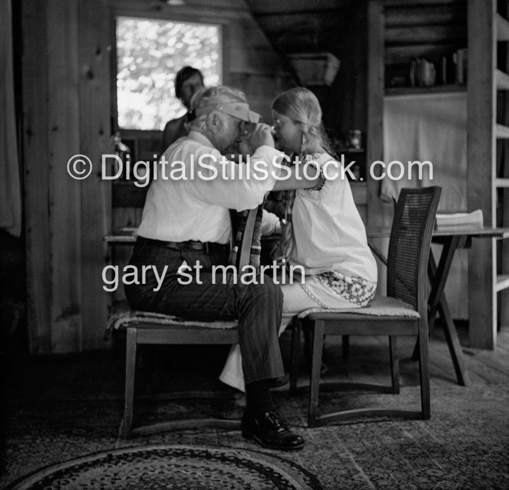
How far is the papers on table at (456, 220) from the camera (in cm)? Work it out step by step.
Edges: (436, 220), (483, 218)
True size ≈ 24.9 cm
Size in pixels = √((483 - 436)² + (220 - 218)²) = 47 px
Focal length ≈ 640 px
Distance = focal length · true size / size in pixels = 640 · 24.9 / 47 = 339.1 cm
